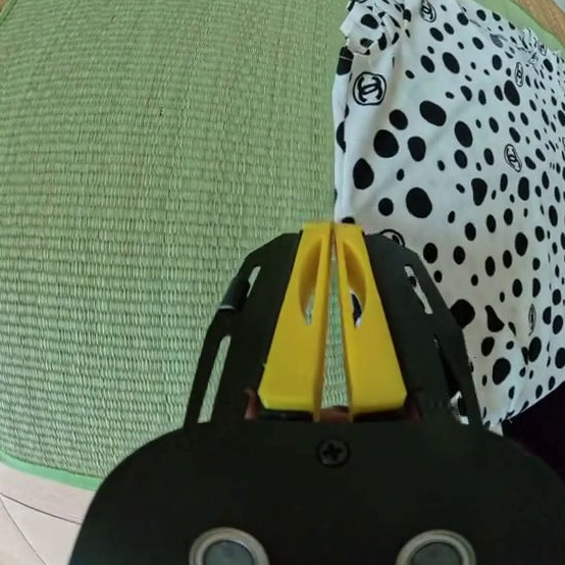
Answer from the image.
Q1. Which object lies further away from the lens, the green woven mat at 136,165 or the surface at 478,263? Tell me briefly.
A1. It would be the surface at 478,263.

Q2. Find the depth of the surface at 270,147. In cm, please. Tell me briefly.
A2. 19.5 centimeters, roughly.

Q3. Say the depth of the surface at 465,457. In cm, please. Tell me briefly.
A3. I'd say 4.5 centimeters.

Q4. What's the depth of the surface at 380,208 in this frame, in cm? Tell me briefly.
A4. The surface at 380,208 sits about 21.2 centimeters away.

